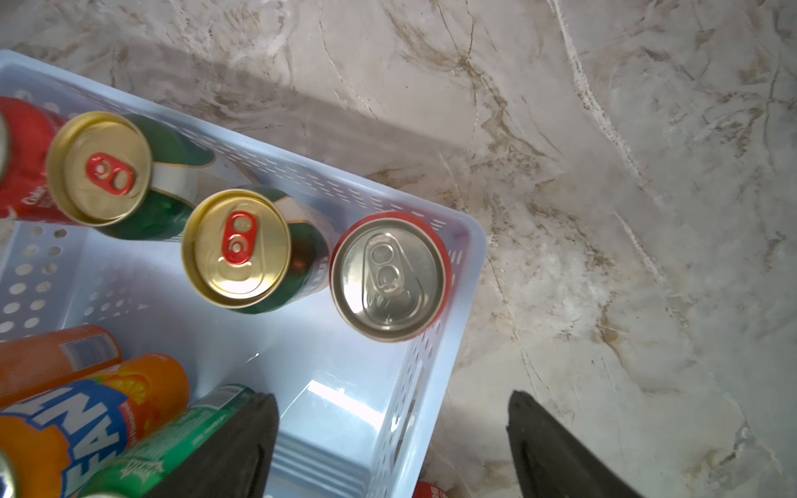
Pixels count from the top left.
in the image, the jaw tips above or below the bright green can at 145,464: Above.
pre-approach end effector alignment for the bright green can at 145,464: Left 13.2 cm, then down 7.4 cm.
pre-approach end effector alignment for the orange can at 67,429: Left 18.3 cm, then down 6.7 cm.
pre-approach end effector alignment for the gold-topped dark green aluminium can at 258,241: Left 6.5 cm, then up 3.0 cm.
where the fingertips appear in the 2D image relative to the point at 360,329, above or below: Below.
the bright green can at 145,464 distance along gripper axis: 2.1 cm.
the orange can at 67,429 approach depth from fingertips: 3.3 cm.
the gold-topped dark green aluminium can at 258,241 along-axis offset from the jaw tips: 5.9 cm.
